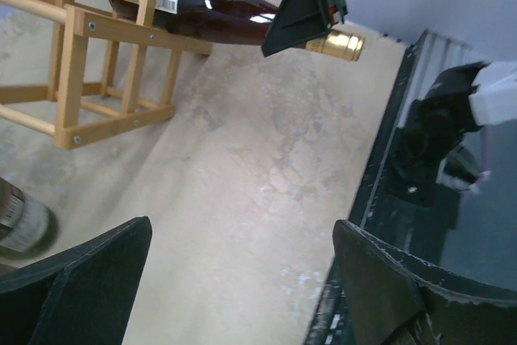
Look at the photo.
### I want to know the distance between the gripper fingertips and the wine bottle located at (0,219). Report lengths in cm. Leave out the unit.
29.3

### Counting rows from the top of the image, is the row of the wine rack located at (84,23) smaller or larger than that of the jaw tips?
smaller

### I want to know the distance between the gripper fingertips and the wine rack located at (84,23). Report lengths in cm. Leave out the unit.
22.9

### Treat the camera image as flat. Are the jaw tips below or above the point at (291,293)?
above

